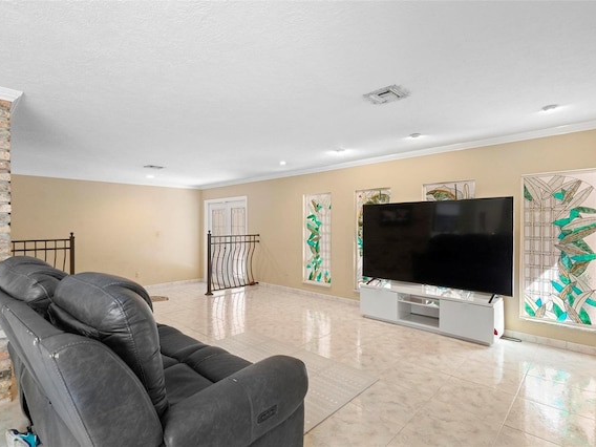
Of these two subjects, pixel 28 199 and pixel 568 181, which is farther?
pixel 28 199

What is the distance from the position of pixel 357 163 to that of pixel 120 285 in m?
4.44

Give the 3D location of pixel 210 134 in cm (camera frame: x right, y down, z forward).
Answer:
(-101, -103, 365)

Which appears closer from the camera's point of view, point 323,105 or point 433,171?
point 323,105

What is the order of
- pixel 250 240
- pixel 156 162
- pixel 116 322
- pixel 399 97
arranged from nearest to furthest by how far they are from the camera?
pixel 116 322 < pixel 399 97 < pixel 156 162 < pixel 250 240

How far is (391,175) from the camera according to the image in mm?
4729

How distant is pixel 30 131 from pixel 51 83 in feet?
5.07

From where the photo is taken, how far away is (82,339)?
95 cm

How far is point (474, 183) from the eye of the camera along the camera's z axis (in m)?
3.95

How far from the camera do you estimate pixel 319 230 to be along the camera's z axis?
5.83m

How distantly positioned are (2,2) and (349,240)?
458cm

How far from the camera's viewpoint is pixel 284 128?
341 centimetres

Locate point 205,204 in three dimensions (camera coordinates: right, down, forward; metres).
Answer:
(-2.35, -0.49, 8.01)

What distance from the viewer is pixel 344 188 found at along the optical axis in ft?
17.5

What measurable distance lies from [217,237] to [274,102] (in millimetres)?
5143

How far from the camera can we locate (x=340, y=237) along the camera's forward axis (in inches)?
212

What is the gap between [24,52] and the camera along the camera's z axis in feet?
6.33

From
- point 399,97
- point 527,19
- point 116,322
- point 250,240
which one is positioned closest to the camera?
point 116,322

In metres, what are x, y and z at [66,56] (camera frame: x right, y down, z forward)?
(-1.44, -1.04, 1.98)

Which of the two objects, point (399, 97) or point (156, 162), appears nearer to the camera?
point (399, 97)

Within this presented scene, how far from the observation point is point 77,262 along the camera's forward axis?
20.6 feet

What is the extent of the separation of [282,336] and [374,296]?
143 centimetres

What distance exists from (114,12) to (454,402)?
327cm
